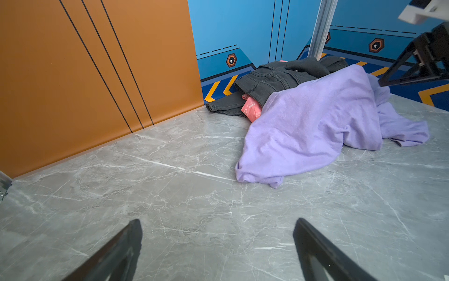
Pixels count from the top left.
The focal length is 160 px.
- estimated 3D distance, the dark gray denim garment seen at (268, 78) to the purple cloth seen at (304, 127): 19.4 cm.
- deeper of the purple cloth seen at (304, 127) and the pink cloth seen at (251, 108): The pink cloth.
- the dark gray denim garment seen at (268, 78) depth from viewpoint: 47.2 cm.
